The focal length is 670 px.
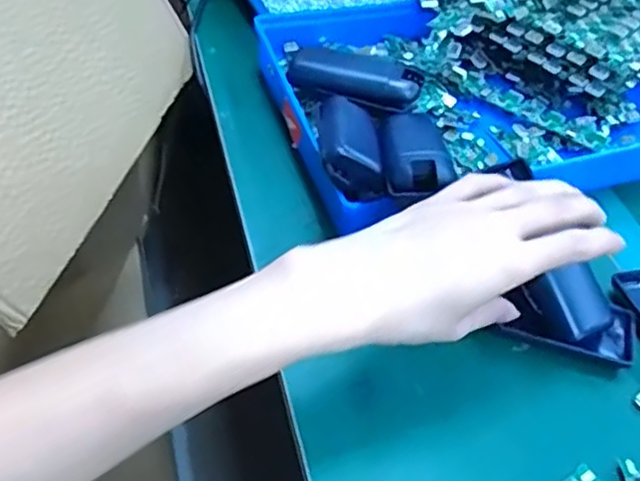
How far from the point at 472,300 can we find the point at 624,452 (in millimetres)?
141

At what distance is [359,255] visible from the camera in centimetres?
33.3

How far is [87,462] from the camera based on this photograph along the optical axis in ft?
1.003

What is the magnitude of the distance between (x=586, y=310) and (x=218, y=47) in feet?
1.328

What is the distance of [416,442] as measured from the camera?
0.380 meters

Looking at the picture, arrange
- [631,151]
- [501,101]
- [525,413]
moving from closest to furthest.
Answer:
[525,413]
[631,151]
[501,101]

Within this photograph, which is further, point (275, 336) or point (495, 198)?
point (495, 198)

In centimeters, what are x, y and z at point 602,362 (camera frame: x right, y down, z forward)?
(17.5, 7.5, 41.5)

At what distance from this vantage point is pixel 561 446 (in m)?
0.378

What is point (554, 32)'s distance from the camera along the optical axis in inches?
21.06

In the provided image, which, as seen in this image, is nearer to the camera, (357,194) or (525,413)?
(525,413)

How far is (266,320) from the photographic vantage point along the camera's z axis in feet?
1.033

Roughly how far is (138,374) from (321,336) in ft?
0.278

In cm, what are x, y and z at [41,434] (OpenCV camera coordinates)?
(-12.1, 8.4, 29.1)

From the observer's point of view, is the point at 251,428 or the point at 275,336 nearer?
the point at 275,336

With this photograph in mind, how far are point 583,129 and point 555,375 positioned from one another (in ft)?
0.731

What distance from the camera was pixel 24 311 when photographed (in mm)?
446

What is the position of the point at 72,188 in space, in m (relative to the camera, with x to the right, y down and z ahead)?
(-0.181, -0.038, 0.491)

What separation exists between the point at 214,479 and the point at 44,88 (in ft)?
2.497

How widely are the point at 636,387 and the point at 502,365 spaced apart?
0.080 metres

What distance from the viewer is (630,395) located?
0.403 metres

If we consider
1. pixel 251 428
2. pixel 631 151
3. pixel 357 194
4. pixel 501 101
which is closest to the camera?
pixel 357 194

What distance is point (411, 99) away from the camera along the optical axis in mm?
517
